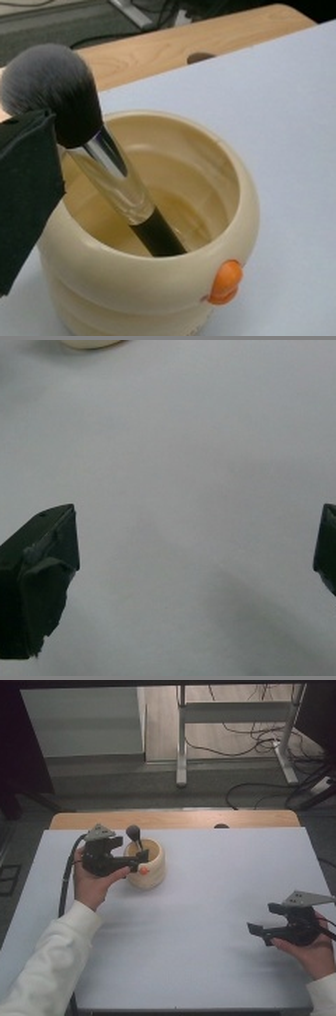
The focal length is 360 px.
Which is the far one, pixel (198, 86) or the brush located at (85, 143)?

pixel (198, 86)

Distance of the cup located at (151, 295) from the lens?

13.4 cm

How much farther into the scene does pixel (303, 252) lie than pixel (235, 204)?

9.5 cm

